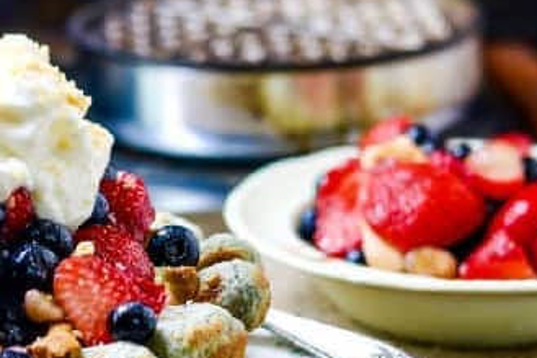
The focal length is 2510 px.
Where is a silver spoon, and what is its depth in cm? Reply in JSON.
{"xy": [346, 349], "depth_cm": 78.2}
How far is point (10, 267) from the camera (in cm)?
72.4
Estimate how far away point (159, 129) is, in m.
1.10
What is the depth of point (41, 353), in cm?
70.6
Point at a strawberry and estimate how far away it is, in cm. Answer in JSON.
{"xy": [420, 206], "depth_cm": 85.3}
